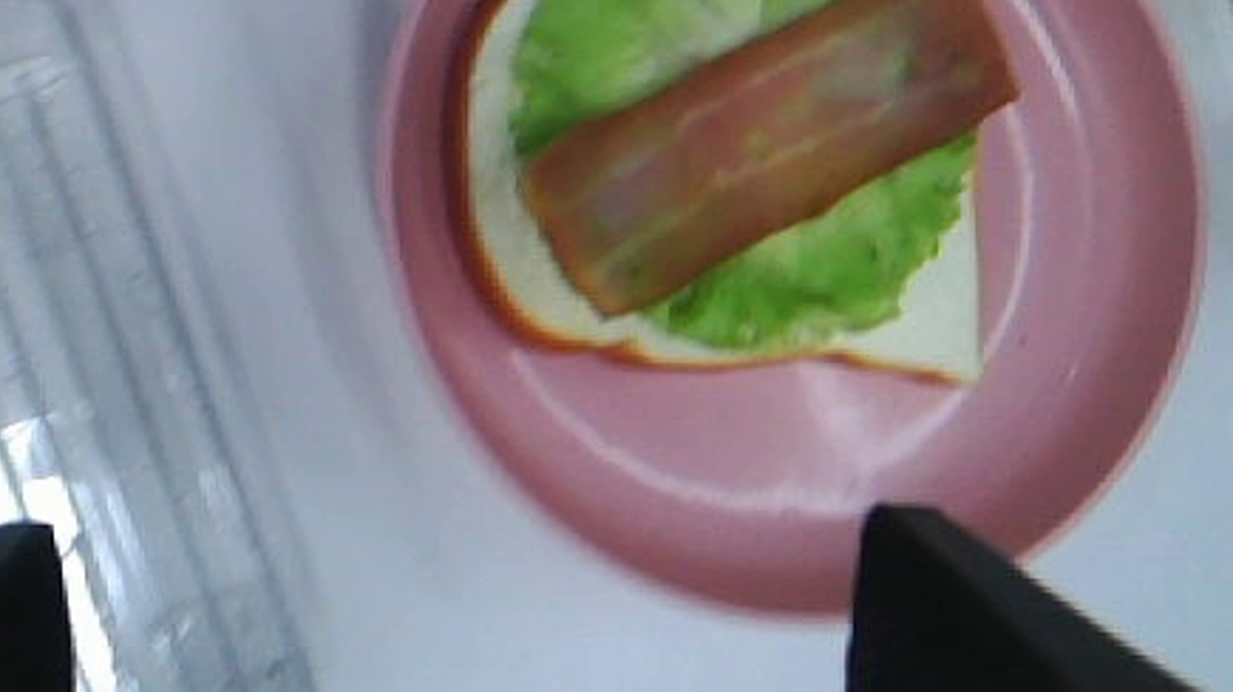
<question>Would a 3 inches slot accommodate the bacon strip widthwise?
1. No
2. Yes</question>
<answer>2</answer>
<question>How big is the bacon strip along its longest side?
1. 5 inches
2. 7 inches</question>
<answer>1</answer>
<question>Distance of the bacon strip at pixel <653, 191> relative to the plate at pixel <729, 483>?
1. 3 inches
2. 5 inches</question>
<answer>1</answer>
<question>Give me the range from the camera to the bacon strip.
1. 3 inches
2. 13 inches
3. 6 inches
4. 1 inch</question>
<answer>2</answer>
